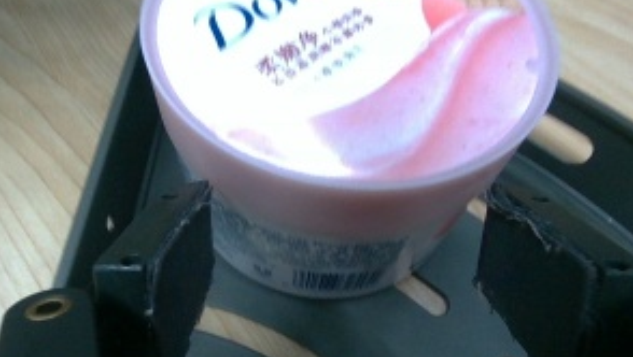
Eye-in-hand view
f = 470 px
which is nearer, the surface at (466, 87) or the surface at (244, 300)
the surface at (466, 87)
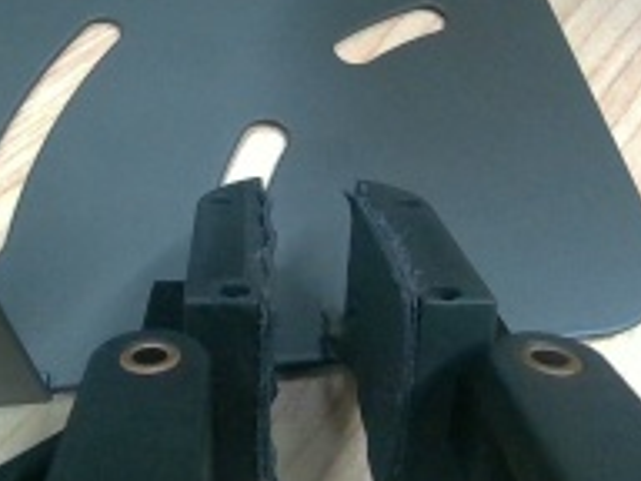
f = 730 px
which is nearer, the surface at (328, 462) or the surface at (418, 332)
the surface at (418, 332)
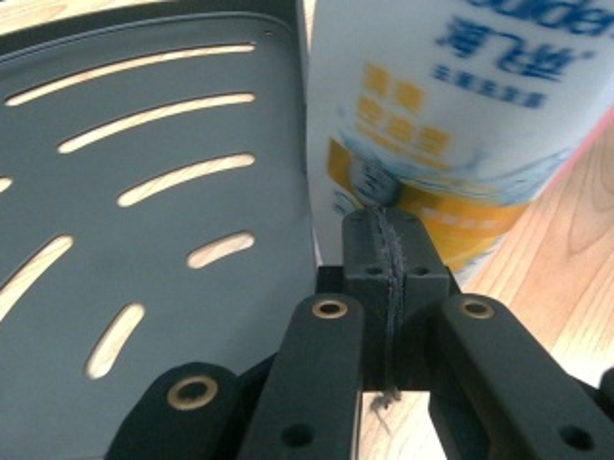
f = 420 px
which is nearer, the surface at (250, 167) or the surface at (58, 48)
the surface at (250, 167)
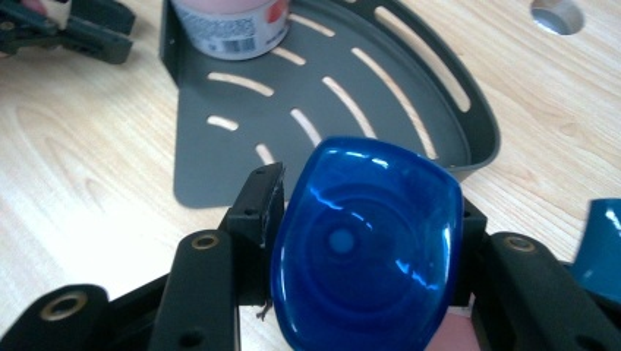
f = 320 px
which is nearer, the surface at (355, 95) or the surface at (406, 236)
the surface at (406, 236)
